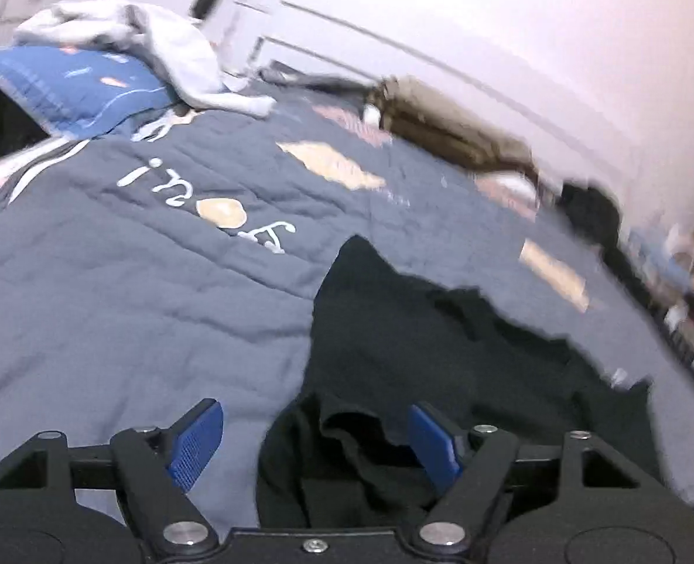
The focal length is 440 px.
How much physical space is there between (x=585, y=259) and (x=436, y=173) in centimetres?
52.7

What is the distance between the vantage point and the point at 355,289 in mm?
396

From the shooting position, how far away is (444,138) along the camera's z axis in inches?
52.51

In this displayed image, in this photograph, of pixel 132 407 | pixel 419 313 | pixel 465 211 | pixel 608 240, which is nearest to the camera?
pixel 132 407

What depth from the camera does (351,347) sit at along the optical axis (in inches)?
12.91

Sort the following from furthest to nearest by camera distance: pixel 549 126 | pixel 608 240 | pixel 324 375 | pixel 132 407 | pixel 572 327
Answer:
pixel 549 126 > pixel 608 240 > pixel 572 327 > pixel 324 375 > pixel 132 407

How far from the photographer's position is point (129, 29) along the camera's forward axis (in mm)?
707

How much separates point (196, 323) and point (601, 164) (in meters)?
1.911

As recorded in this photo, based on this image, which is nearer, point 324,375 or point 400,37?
point 324,375

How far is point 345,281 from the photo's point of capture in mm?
399

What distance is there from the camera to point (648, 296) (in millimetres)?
1042

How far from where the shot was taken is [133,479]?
2.78 inches

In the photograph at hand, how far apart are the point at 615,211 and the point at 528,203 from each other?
1.665 ft

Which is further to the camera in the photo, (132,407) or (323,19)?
(323,19)

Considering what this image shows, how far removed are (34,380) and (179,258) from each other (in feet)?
0.598

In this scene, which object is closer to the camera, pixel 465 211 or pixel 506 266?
pixel 506 266

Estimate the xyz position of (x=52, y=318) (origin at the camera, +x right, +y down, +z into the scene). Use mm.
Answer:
(-195, 22, 243)

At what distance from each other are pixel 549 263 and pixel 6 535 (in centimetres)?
103.2

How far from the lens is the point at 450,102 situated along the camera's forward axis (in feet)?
4.527

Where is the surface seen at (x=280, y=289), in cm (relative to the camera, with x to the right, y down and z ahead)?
(-6.0, 0.7, 39.2)

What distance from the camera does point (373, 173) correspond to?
87.5 centimetres

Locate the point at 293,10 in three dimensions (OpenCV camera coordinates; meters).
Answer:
(-0.186, -1.053, 1.454)

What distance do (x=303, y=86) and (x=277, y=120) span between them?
58.0 cm
